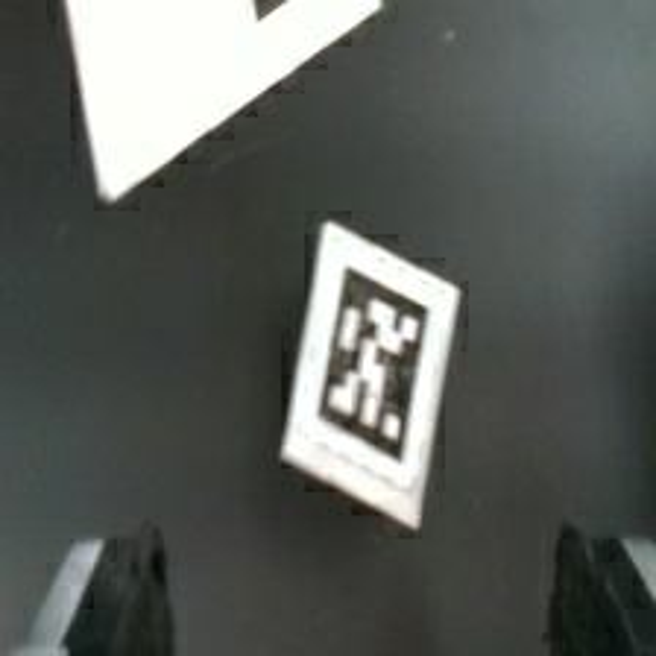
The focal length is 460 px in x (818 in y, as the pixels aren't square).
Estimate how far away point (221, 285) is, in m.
0.13
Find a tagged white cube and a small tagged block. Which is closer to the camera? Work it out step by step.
Tagged white cube: pixel (156, 77), depth ≈ 13.8 cm
Small tagged block: pixel (379, 326), depth ≈ 10.2 cm
Comparison: 10.2 < 13.8
Closer to the camera: small tagged block
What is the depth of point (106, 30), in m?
0.14
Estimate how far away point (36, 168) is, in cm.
14.0
